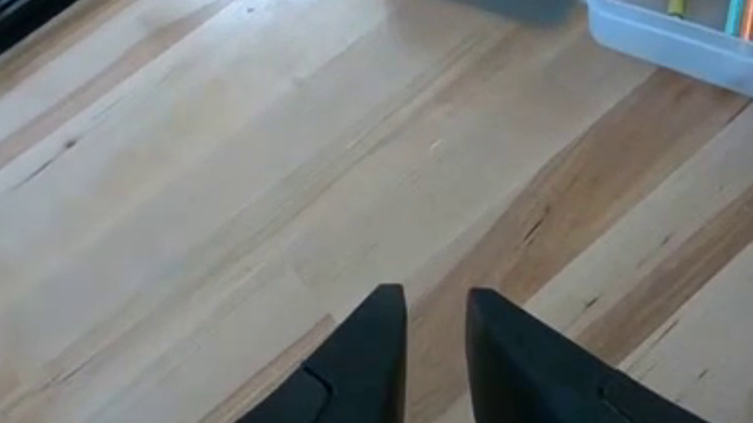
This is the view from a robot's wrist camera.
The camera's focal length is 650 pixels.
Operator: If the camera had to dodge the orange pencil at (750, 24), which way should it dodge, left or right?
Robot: left
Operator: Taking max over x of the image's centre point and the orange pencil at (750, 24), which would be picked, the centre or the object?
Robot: the object
